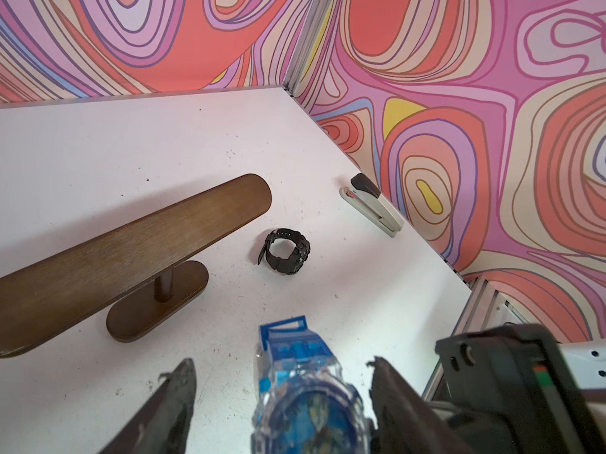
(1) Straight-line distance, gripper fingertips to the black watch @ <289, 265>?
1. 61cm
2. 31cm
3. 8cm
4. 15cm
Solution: 2
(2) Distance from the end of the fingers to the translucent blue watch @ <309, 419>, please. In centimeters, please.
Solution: 2cm.
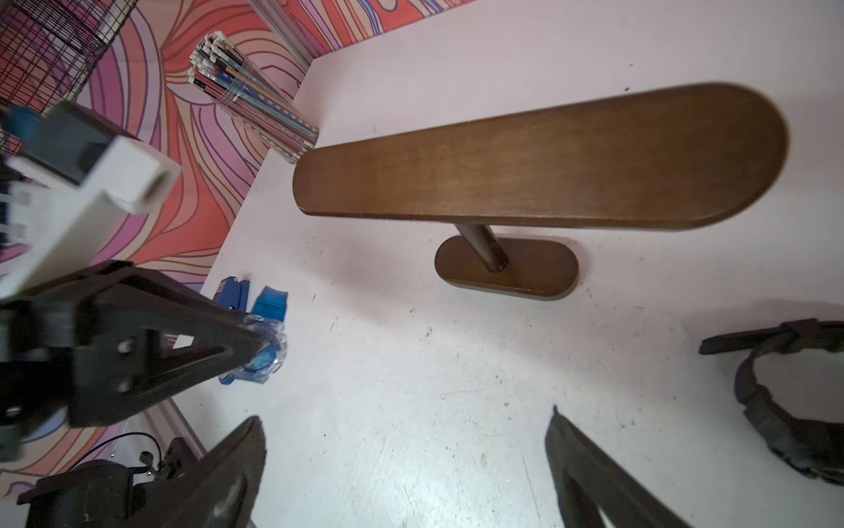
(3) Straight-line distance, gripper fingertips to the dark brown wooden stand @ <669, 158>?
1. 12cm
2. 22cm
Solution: 1
